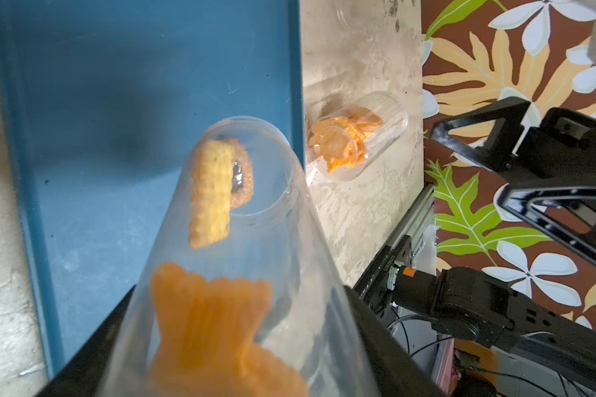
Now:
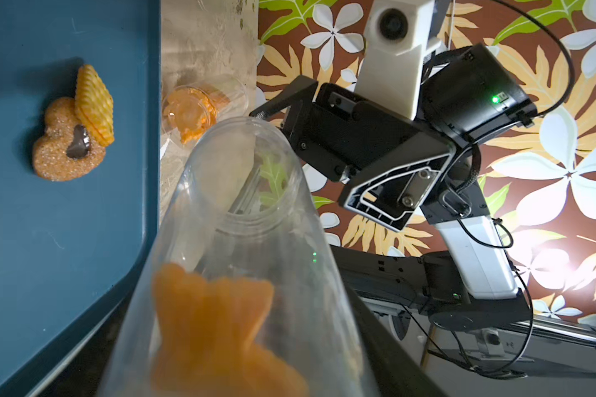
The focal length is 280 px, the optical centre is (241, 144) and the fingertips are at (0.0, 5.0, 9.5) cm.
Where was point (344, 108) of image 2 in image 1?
[573, 134]
